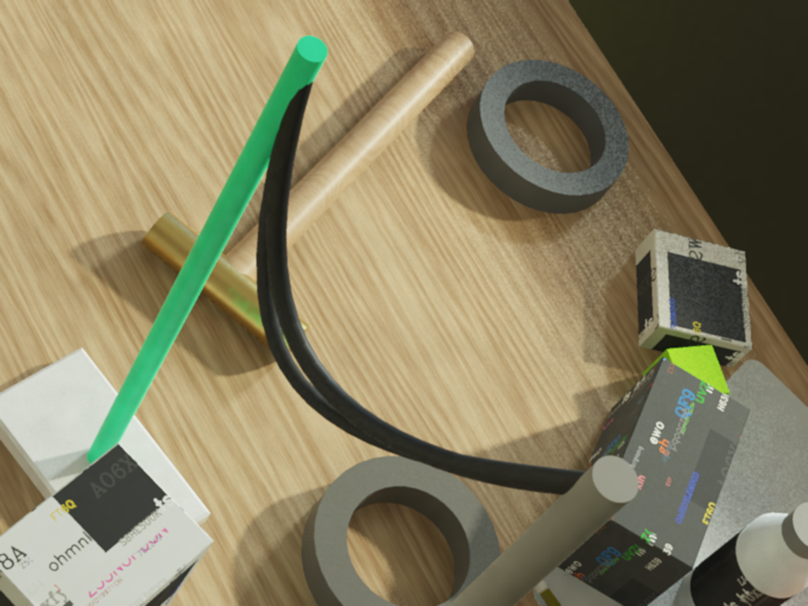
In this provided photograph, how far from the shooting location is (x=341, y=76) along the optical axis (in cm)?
127.6

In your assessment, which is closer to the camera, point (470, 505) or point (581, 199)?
point (470, 505)

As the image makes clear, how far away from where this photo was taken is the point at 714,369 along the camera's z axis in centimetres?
121.8

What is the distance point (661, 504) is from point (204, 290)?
300 millimetres

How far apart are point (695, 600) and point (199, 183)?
400 millimetres

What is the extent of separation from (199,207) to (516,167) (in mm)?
219

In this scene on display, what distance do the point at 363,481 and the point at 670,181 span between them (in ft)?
1.218

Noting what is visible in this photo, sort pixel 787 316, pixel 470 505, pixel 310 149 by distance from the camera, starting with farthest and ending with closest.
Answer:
1. pixel 787 316
2. pixel 310 149
3. pixel 470 505

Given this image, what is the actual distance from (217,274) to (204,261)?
0.858 ft

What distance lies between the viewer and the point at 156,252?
113.8cm

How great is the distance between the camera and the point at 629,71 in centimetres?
190.7

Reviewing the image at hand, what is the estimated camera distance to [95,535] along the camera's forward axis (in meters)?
0.874

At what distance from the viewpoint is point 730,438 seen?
114.6cm

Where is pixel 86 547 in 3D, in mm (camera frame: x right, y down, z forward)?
(-146, 112, 869)

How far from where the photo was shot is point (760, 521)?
110.2 centimetres

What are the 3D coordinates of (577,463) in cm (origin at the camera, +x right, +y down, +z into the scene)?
(10.9, 10.1, 118.7)

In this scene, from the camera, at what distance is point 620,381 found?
48.49 inches

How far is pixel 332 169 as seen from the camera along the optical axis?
1.201 meters

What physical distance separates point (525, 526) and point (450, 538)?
0.055m

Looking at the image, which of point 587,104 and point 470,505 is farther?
point 587,104

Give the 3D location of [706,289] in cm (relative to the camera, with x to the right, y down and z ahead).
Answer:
(20.2, -0.9, 125.9)

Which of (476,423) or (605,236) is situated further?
(605,236)

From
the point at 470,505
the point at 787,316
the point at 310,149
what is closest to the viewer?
the point at 470,505
